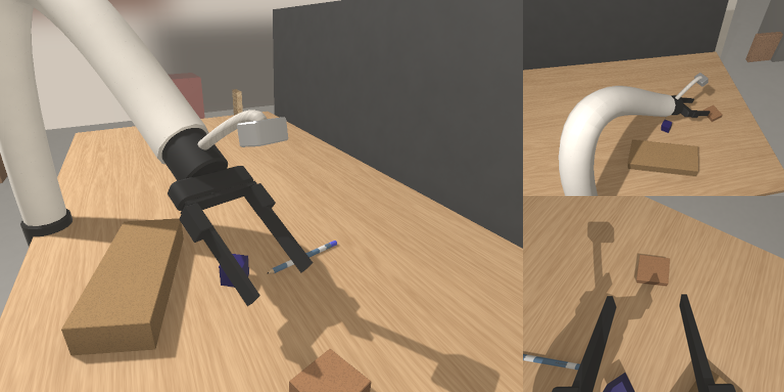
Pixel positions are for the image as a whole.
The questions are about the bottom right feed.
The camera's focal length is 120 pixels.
Comparing how far the box @ [653, 270] and the spot at [717, 214] are from the camera, the farther is the spot at [717, 214].
distance from the box @ [653, 270] to the pen @ [550, 361] is roughly 23.9 centimetres
Of the spot at [635, 224] and the pen @ [550, 361], the one sitting further away is the spot at [635, 224].
The depth of the spot at [729, 201] is 128.4 centimetres.
The camera sees the spot at [765, 217] at a depth of 127.8 centimetres.
The z-distance from the camera to the spot at [781, 318] is 26.4 centimetres.
The distance between the lens and the spot at [548, 245] is 25.8 centimetres.
The actual distance between the spot at [548, 245] and the spot at [781, 318] is close to 52.8 centimetres.
